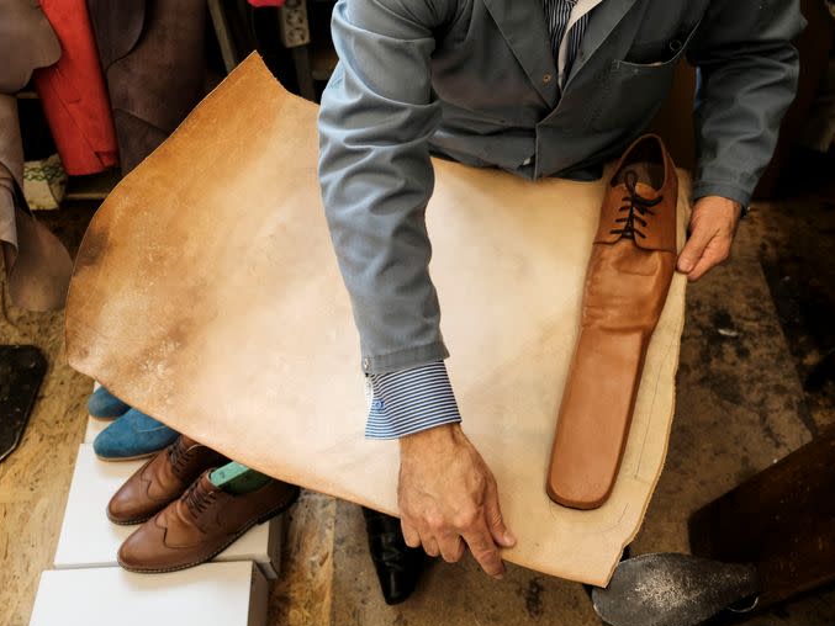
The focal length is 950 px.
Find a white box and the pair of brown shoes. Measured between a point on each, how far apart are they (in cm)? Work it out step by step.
White box: pixel (106, 535), depth ≈ 158.5 cm
Pair of brown shoes: pixel (188, 510), depth ≈ 151.4 cm
Gap across the image ≈ 16.3 cm
Depth gap = 158.5 − 151.4 = 7.1 cm
Total distance = √(gap across the image² + depth gap²) = √(16.3² + 7.1²) = 17.8 cm
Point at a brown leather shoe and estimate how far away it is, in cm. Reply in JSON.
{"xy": [614, 323], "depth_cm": 118.3}
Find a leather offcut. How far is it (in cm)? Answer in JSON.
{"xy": [287, 335], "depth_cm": 123.3}
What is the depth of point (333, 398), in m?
1.191
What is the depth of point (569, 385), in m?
1.169
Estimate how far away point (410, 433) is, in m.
1.085
